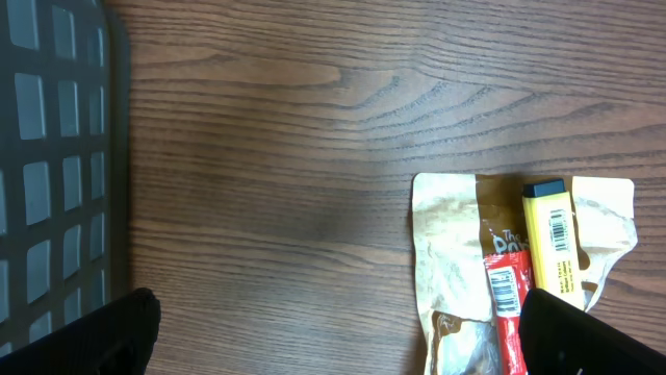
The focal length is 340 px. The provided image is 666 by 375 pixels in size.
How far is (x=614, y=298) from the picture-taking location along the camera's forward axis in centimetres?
25.5

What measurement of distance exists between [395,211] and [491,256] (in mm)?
70

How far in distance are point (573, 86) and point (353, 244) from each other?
7.37 inches

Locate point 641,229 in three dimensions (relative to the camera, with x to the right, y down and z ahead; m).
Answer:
(0.226, 0.030, 0.245)

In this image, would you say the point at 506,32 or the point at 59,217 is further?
the point at 506,32

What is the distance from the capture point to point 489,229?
0.23 metres

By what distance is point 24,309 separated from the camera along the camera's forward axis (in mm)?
144

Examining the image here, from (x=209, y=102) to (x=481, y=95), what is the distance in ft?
0.61

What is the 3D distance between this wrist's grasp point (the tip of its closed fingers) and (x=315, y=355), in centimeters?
20.1

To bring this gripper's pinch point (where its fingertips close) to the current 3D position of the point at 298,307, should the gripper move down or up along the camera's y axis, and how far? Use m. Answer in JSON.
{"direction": "down", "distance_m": 0.059}

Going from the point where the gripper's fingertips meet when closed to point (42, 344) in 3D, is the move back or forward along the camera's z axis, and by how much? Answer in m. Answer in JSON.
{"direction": "back", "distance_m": 0.032}

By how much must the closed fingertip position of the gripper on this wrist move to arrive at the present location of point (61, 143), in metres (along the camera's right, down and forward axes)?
(-0.127, -0.055, 0.063)

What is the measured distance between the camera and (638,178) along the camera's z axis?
0.782 ft

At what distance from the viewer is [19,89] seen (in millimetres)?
132

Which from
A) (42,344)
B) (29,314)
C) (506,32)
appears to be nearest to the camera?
(42,344)

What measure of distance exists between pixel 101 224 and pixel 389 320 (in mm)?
209

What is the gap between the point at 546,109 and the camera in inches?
9.10

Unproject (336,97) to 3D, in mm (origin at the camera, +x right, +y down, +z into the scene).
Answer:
(3, -62, 232)

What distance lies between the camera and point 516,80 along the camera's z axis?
228mm

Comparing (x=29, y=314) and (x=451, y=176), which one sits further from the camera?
(x=451, y=176)

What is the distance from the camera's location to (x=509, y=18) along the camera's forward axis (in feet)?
0.73

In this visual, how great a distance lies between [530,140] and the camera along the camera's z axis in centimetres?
23.5

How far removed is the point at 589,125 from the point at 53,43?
315 mm

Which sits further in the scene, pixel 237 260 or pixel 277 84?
pixel 237 260

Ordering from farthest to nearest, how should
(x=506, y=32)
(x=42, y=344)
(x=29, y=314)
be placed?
(x=506, y=32) > (x=29, y=314) > (x=42, y=344)

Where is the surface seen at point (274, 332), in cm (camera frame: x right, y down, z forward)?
(-4.6, 11.4, 26.6)

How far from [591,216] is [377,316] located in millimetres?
170
